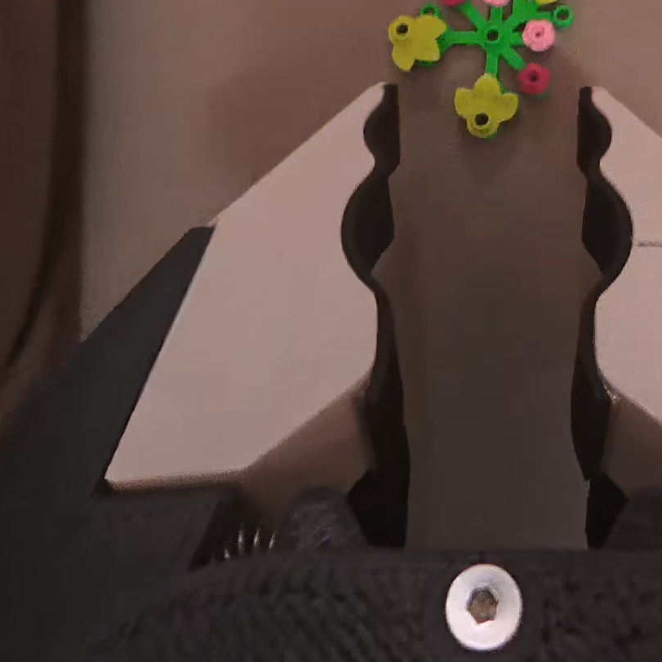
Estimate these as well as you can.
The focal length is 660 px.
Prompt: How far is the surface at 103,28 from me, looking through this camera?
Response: 193 mm or so.

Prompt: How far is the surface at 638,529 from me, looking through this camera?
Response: 60 mm or so.

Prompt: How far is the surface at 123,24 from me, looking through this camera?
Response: 190 mm or so.

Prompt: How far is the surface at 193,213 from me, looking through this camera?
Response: 184 mm or so.

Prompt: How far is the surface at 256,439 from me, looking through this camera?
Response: 75 mm or so.

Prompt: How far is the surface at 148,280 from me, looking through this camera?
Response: 95 mm or so.

